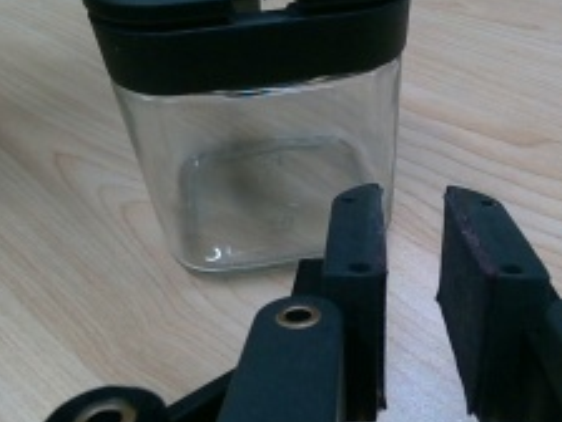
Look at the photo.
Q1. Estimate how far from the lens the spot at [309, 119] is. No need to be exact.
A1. Approximately 15 cm

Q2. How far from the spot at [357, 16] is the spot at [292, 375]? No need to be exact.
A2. Approximately 9 cm

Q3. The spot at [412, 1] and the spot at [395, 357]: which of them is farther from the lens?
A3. The spot at [412, 1]

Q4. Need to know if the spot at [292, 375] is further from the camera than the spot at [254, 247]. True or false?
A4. False

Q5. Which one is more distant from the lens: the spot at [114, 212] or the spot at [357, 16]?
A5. The spot at [114, 212]

